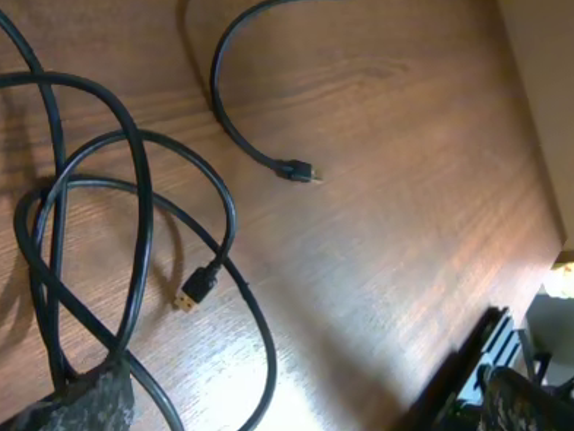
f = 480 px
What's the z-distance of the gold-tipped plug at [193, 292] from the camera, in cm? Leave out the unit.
29.4

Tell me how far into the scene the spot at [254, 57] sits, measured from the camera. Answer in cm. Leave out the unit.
38.5

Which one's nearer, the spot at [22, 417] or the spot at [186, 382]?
spot at [22, 417]

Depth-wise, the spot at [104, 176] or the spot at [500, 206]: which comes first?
spot at [104, 176]

